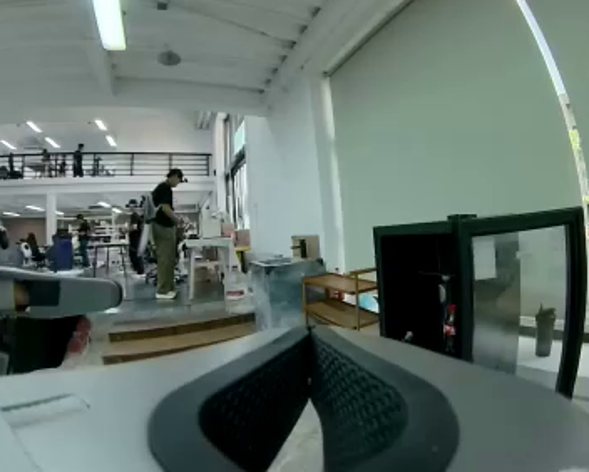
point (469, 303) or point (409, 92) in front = point (469, 303)
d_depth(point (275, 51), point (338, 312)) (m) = 0.38
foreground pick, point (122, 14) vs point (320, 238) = point (122, 14)
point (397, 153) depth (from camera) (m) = 1.59
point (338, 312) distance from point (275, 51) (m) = 2.53
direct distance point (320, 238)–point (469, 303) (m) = 1.71
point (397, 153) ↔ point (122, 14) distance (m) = 2.09
